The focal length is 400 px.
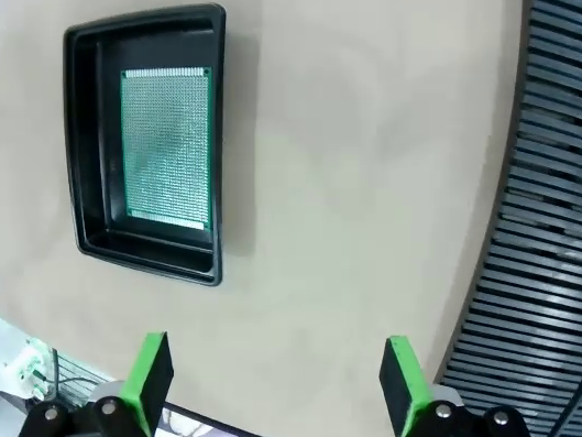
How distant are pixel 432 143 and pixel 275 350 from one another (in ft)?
0.662

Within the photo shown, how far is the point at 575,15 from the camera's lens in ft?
0.500

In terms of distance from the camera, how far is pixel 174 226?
303 millimetres

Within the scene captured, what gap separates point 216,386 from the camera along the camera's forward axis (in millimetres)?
350

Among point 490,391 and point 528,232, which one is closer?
point 528,232

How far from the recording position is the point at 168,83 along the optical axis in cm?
26.3

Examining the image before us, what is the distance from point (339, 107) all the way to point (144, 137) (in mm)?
149

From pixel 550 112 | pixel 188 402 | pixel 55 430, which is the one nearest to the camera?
pixel 55 430

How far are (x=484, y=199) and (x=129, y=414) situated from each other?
0.221 meters

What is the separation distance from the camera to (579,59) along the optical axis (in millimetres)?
161

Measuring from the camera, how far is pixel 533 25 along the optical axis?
0.543 ft

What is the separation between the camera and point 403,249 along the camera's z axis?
25.2cm

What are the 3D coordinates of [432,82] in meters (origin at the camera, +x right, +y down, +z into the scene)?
(0.084, -0.080, 0.213)

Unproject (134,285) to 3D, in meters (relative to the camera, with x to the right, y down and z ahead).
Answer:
(-0.144, 0.061, 0.340)

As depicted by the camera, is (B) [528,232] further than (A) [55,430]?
Yes

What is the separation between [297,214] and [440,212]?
3.73 inches

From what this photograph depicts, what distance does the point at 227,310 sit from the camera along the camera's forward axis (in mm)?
314

